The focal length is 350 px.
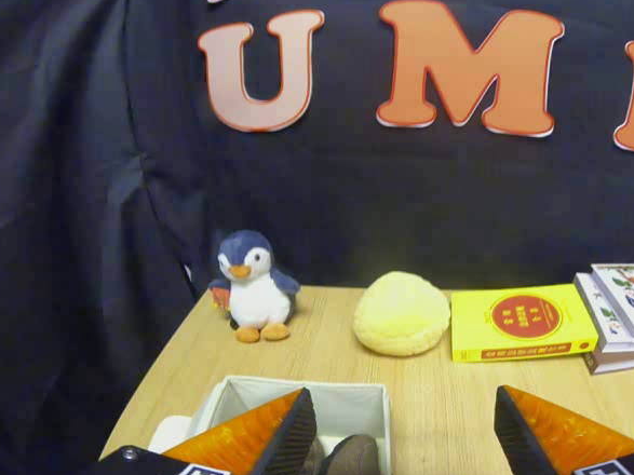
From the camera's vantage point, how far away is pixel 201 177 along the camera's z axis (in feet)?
3.101

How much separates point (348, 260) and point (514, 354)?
1.572 ft

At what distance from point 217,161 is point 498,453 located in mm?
922

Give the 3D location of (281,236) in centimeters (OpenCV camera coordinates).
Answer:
(-9.3, -0.2, 91.4)

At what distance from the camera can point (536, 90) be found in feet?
1.789

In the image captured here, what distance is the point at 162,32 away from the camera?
75.2 cm

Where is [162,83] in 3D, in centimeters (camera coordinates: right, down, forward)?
(-44.9, -46.8, 81.6)

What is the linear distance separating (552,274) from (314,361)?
605 mm

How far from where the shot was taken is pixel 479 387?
482mm

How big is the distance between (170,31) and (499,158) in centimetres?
92.7

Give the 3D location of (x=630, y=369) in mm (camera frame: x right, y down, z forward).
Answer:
(553, 284, 413)

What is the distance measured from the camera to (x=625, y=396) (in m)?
0.364

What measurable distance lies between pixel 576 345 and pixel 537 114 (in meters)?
0.521

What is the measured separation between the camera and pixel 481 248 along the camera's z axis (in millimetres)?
748

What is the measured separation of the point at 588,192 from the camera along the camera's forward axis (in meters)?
0.607

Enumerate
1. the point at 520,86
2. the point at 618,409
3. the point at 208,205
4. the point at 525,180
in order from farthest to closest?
the point at 208,205
the point at 525,180
the point at 520,86
the point at 618,409

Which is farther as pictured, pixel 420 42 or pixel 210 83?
pixel 210 83

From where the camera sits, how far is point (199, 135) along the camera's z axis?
88.4cm

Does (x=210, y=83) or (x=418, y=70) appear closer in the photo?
(x=418, y=70)

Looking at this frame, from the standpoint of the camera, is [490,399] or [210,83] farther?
[210,83]

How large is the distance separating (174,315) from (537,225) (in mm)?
1048

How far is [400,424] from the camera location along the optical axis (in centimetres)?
44.1

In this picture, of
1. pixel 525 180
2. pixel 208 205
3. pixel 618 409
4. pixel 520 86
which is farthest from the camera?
pixel 208 205
